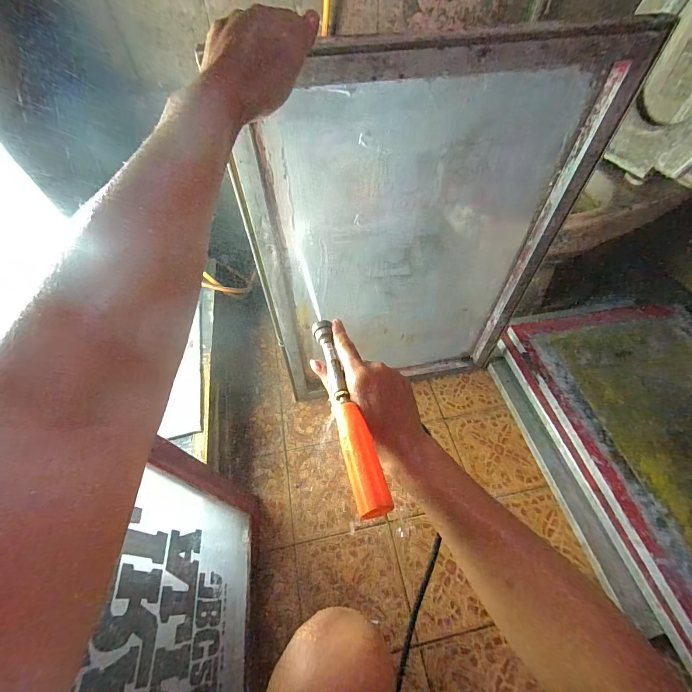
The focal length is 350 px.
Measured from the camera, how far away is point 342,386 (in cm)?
35.5

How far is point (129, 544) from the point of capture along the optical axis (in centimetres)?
37.9

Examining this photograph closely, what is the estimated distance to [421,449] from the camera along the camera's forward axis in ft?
1.076

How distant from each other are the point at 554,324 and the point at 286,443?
0.790 metres

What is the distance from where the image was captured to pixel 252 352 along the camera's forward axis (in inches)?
40.45

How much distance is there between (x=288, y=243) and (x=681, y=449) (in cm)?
91.8

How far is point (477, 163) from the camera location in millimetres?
493

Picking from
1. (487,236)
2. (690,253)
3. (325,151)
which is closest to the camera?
(325,151)

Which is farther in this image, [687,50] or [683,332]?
[683,332]

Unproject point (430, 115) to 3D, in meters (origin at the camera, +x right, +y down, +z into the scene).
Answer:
(0.105, -0.286, 0.429)

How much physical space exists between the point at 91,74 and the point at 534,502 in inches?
53.89

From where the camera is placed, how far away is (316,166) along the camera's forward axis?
456 millimetres

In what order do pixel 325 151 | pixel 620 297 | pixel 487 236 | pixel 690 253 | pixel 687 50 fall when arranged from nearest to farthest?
pixel 325 151 < pixel 487 236 < pixel 687 50 < pixel 690 253 < pixel 620 297

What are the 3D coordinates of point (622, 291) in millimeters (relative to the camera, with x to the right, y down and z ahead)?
(798, -157, 995)

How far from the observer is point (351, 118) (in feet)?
1.368

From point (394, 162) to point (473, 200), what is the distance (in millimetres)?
158

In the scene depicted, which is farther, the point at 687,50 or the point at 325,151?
the point at 687,50

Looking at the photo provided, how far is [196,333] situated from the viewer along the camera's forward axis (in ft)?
2.872

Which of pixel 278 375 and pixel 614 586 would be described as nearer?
pixel 614 586

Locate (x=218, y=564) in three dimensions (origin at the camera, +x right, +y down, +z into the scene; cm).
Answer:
(-19.9, 34.0, 54.5)

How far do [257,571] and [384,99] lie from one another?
0.809 meters

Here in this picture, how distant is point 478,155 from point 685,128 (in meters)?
0.593

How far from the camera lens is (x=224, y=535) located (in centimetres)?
58.1
